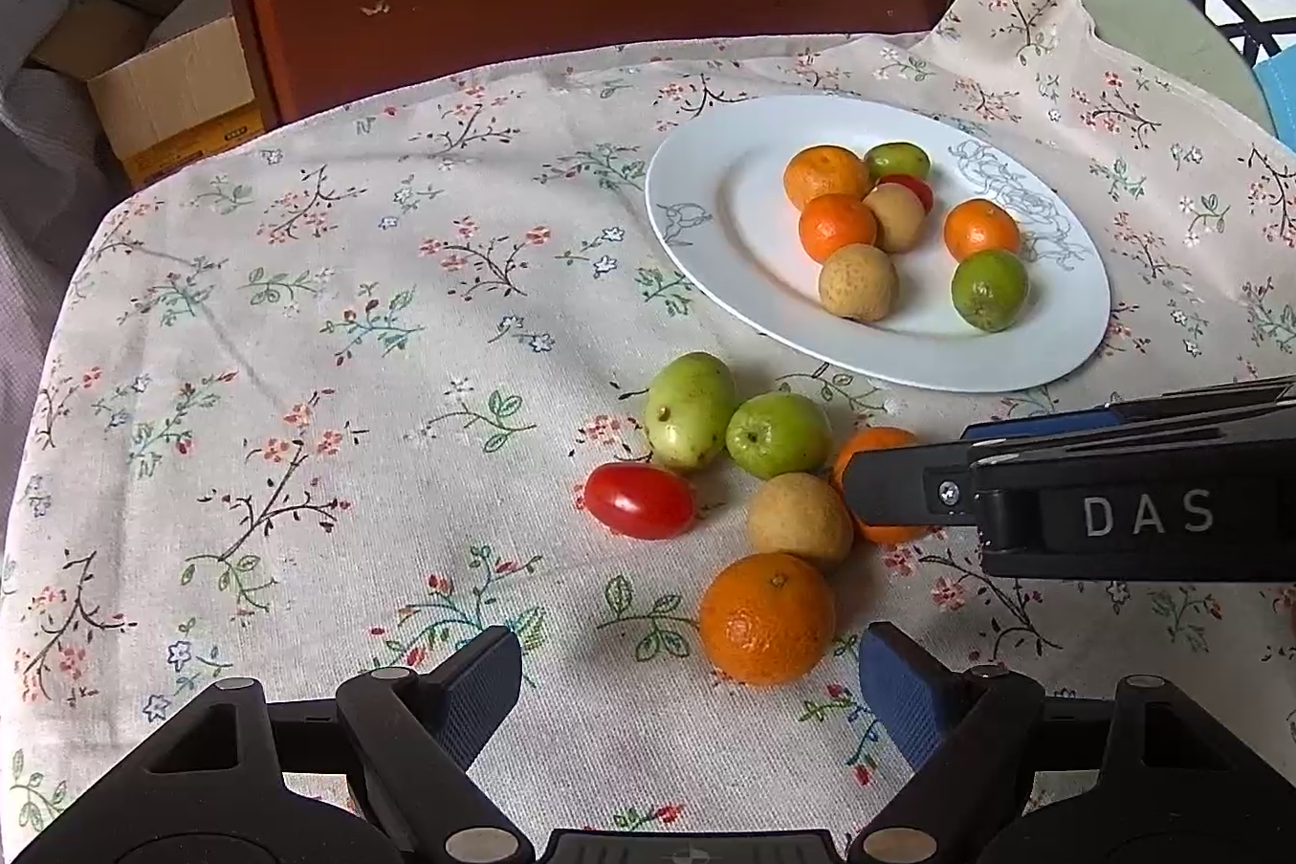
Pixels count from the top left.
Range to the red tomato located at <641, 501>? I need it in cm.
about 19.0 centimeters
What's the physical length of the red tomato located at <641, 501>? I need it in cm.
about 3.1 centimeters
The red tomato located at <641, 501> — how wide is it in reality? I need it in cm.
about 2.1 centimeters
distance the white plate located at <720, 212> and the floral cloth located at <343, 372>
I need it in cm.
about 15.7 centimeters
